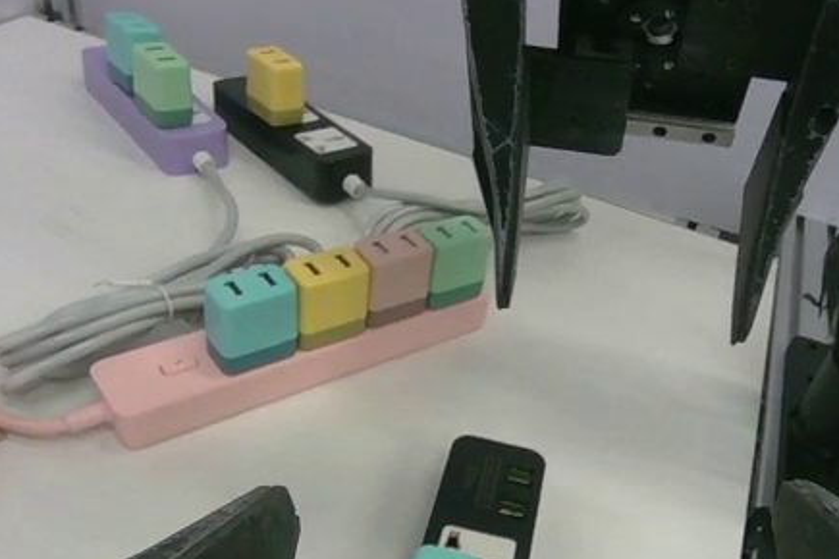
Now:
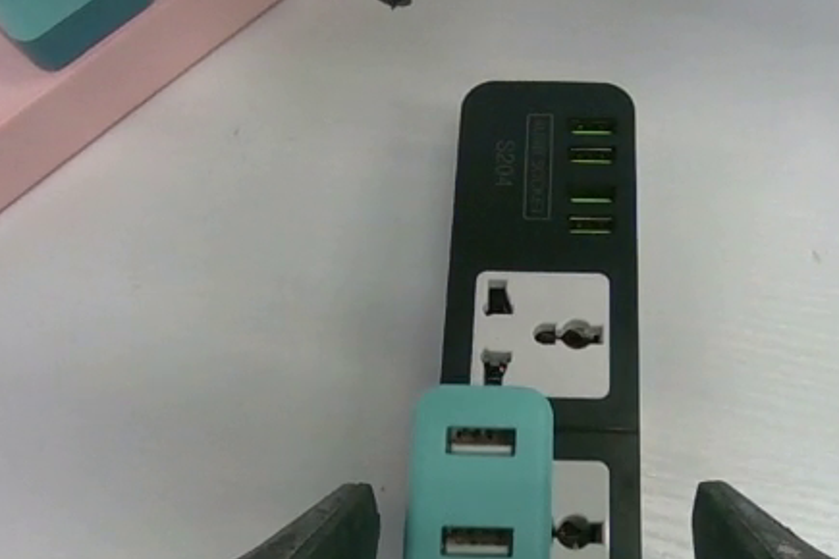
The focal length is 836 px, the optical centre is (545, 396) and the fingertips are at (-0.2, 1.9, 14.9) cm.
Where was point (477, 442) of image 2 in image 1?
out of view
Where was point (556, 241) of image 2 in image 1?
[490, 519]
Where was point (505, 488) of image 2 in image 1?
out of view
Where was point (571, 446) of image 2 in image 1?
out of view
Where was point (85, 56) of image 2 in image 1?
[248, 373]
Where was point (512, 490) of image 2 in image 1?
out of view
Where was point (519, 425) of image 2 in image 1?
out of view
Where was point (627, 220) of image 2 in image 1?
[531, 518]
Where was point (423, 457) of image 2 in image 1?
out of view
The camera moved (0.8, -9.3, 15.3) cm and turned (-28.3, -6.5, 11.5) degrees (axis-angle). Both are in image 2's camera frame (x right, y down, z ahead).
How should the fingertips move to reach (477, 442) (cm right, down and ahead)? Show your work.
In image 1: out of view, so can't triangulate
Estimated depth ≈ 15.0 cm
Right of the camera = (x - centre x) * depth / focal length = (477 - 545) * 15.0 / 836 = -1.2 cm
Down from the camera = (y - centre y) * depth / focal length = (442 - 396) * 15.0 / 836 = 0.8 cm
Offset = (right, down, depth) - fingertips = (-1.2, 0.8, 15.0) - (-0.2, 1.9, 14.9) = (-1.0, -1.1, 0.1) cm
Between the fingers? maybe
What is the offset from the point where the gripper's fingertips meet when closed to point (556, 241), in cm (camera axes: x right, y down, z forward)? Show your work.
In image 1: (490, 519)
Lens distortion: small
Corrected for the turn = (490, 519) rotated by (28.3, 6.5, -11.5) degrees = (569, 95)
Parallax in y = 95 - 241 = -146 px
Pixels from centre = 95 - 396 = -301 px
Depth = (focal length * move down - pixels from centre * move ahead) / parallax = (836 * (-9.3) - (-301) * 15.3) / (-146) = (-7774.8 - (-4605.3)) / (-146) = -3169.5 / (-146) = 21.7 cm
Right of the camera = (x - centre x) * depth / focal length = (556 - 545) * 21.7 / 836 = 0.3 cm
Down from the camera = (y - centre y) * depth / focal length = (241 - 396) * 21.7 / 836 = -4.0 cm
Offset = (right, down, depth) - fingertips = (0.3, -4.0, 21.7) - (-0.2, 1.9, 14.9) = (0.5, -5.9, 6.8) cm
Between the fingers? no
